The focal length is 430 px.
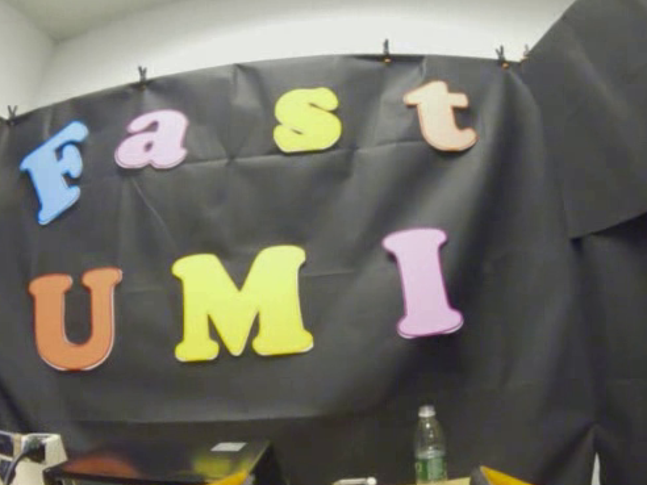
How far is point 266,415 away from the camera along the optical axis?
0.895m

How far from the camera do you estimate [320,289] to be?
103.2 cm

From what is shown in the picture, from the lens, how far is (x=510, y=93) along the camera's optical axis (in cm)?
128.8

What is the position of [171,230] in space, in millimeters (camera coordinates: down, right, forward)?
(-48, -412, 1100)

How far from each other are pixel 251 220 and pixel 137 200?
355mm

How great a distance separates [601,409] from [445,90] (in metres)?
1.200

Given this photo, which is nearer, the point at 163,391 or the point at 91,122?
the point at 163,391

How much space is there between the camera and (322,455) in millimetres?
850

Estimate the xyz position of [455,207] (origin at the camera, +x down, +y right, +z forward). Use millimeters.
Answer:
(-116, 350, 1092)

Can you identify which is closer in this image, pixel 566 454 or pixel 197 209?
pixel 566 454

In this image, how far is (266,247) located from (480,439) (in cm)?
76.3

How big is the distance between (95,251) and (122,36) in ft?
5.112

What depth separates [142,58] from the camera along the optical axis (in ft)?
5.620

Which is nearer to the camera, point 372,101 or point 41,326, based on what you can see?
point 41,326

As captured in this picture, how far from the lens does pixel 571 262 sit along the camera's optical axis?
981 mm

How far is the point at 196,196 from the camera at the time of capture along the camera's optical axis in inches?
44.82

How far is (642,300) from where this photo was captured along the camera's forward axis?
69.9 cm
